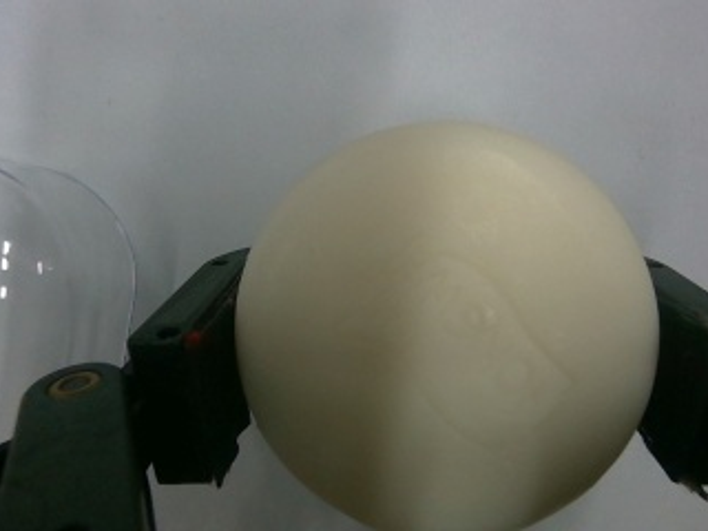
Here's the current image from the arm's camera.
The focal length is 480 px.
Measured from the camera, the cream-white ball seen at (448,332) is 6.1 centimetres away.
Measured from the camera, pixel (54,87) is 10.5 centimetres away.
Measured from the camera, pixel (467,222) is 6.1 centimetres away.
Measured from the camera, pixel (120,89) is 10.4 centimetres away.
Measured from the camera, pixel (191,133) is 10.4 centimetres away.
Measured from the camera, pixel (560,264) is 6.1 centimetres away.
